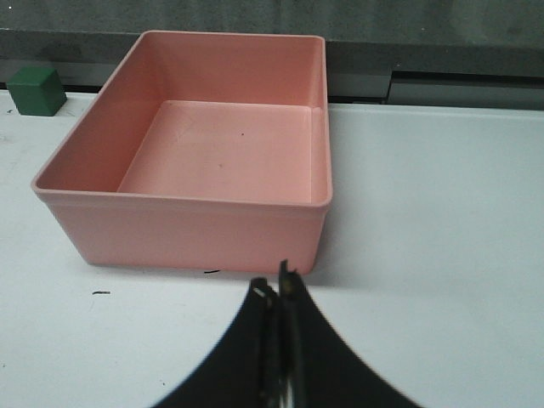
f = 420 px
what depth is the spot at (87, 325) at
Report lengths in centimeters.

36 centimeters.

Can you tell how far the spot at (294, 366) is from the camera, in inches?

3 inches.

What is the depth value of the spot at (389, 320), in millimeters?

363 millimeters.

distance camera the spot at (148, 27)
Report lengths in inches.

23 inches.

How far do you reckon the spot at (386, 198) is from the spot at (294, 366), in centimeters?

42 centimeters.

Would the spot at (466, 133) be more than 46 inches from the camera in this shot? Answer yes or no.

No.

